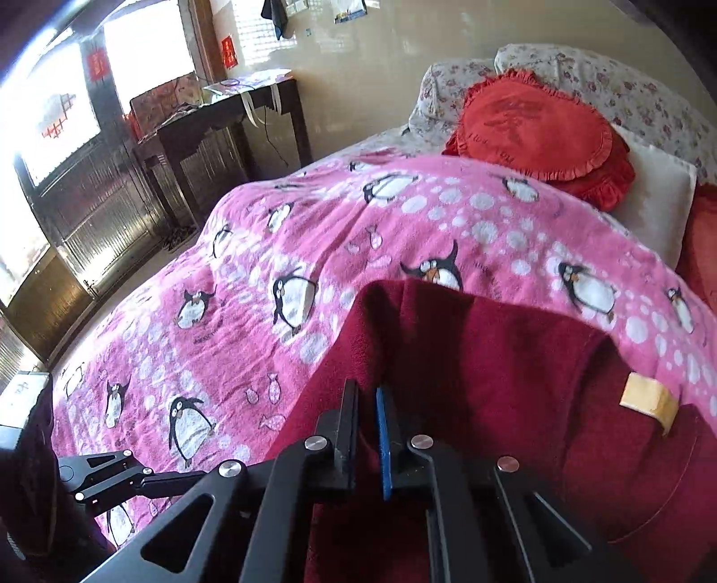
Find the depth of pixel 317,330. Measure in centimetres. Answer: 19.6 centimetres
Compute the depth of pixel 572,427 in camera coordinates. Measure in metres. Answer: 0.102 metres
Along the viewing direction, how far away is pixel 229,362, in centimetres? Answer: 20.3 centimetres
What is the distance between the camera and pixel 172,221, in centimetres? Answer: 164.5 centimetres
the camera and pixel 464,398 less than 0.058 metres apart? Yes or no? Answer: No
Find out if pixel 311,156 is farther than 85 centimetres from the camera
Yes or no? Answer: Yes
